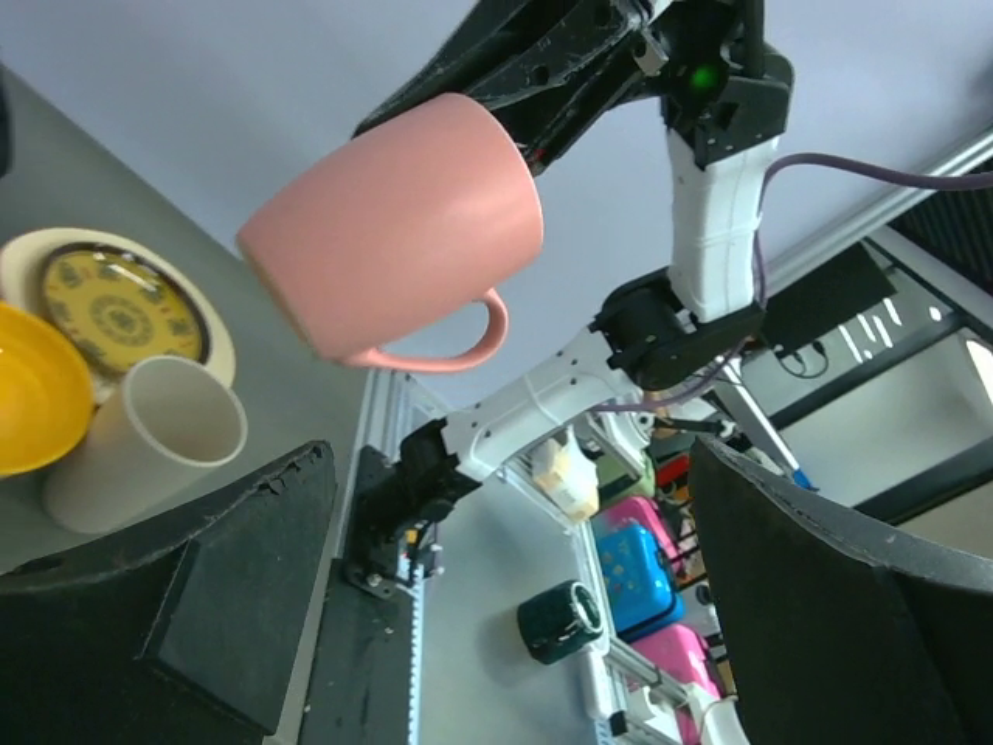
Straight-line distance, gripper fingertips to the mug at x=401, y=232 (inches)? Answer in JSON.
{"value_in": 4.0}
Determine if the cup at x=171, y=426 is positioned left of the end effector. Answer in JSON.
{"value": true}
Can you tell how far the cup at x=171, y=426 is from the camera (inches)? Answer in JSON.
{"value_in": 17.9}
